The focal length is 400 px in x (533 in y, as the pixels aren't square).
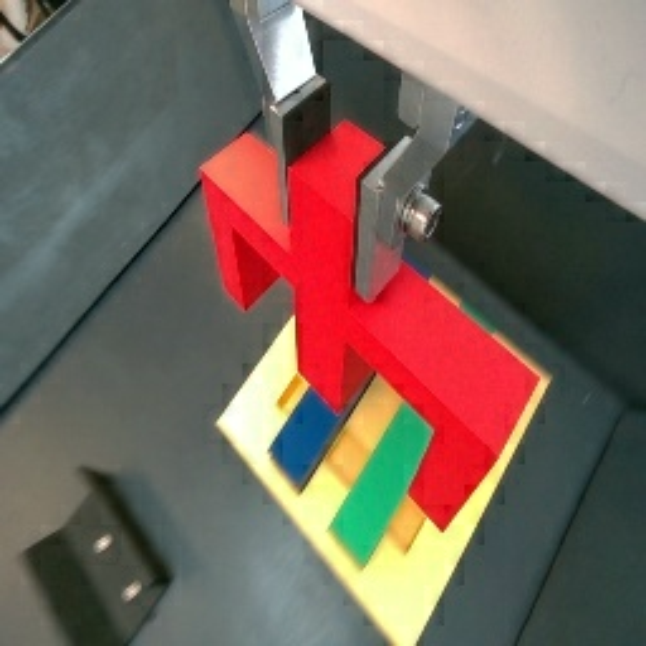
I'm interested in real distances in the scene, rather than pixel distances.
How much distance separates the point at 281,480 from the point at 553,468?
27.8cm

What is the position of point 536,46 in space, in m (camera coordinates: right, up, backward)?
(0.035, 0.033, -0.061)

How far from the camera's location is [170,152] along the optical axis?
1.721 feet

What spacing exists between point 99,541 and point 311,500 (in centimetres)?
23.2

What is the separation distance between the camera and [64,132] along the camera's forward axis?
47.0cm

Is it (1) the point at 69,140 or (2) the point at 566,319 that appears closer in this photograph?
(2) the point at 566,319

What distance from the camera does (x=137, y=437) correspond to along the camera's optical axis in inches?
17.66

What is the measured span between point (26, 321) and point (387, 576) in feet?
1.506

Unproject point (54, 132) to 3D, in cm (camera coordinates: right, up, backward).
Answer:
(-31.3, 17.1, -46.6)

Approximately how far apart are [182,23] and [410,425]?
0.477 meters

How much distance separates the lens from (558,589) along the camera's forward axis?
0.353 m

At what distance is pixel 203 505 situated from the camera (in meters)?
0.420

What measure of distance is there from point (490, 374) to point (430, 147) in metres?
0.064

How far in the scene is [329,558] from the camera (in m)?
0.344

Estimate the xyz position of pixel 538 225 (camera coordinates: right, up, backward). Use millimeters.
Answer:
(210, 69, -369)

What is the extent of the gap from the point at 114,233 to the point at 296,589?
38.9 cm

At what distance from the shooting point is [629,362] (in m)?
0.377

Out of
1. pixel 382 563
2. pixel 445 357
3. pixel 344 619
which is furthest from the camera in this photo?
pixel 344 619

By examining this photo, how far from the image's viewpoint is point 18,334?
0.465m

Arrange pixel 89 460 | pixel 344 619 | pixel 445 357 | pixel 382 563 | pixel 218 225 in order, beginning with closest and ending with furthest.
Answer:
pixel 445 357
pixel 218 225
pixel 382 563
pixel 344 619
pixel 89 460

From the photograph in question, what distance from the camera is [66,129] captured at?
471 millimetres

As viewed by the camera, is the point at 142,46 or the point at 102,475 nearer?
the point at 102,475

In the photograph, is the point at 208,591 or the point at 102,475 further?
the point at 102,475
